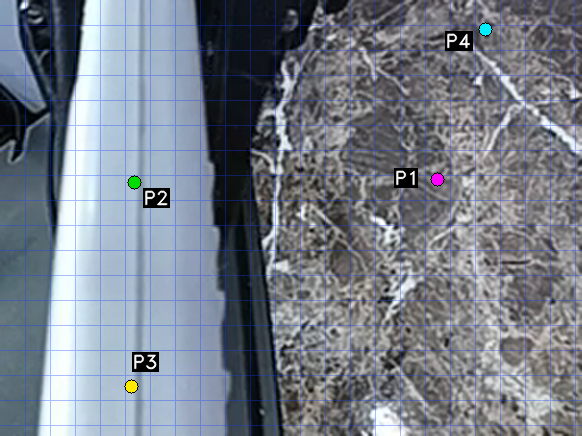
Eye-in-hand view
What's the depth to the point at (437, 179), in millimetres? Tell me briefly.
438 mm.
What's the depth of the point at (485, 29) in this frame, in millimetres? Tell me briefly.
Looks like 493 mm.
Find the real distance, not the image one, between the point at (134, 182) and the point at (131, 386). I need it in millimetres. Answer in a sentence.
My estimate is 23 mm.
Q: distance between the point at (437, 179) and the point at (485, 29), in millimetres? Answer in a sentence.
That's roughly 127 mm.
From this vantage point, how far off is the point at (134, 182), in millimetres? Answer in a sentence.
The point at (134, 182) sits about 76 mm away.
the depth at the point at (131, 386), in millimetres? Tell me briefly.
62 mm from the camera.
